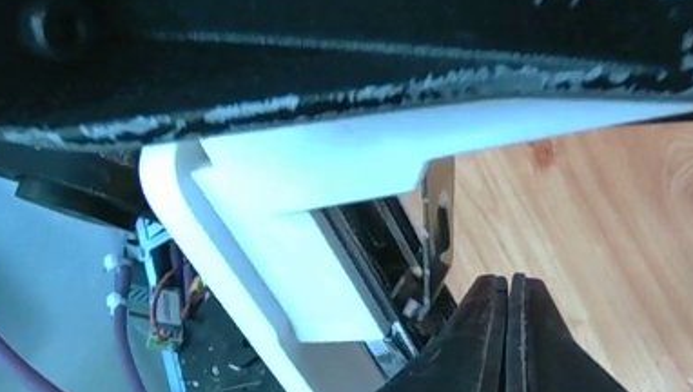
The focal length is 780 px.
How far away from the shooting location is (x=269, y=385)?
41.0 cm

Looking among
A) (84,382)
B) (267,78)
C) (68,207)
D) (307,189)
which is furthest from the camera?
(84,382)

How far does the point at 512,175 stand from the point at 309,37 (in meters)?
0.30

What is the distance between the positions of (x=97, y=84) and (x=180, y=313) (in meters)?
0.40

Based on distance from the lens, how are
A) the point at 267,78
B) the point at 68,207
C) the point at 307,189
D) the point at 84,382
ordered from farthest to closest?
the point at 84,382
the point at 68,207
the point at 307,189
the point at 267,78

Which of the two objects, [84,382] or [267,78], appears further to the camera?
[84,382]

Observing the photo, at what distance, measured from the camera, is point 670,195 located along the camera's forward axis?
31.2cm

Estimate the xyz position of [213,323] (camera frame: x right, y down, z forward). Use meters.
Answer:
(-0.070, 0.070, 0.448)

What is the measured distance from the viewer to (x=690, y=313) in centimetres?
29.2

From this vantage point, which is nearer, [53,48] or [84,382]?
[53,48]

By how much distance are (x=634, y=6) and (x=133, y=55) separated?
0.05m

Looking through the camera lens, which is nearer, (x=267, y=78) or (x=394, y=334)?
(x=267, y=78)

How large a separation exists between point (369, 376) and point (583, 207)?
22.1cm

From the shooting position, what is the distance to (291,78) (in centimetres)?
7.7

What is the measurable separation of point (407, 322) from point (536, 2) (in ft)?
0.24

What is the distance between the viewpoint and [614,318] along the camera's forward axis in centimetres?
31.2

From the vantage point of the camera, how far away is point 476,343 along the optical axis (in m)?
0.11

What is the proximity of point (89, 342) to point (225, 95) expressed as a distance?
1.554 feet

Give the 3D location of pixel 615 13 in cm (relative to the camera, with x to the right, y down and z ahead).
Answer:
(2.3, -1.6, 6.4)

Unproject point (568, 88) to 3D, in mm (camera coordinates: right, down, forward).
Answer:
(21, -10, 70)

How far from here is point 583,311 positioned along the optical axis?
1.055 feet

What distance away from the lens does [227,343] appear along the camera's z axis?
43.6cm

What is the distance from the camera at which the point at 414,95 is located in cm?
7.4
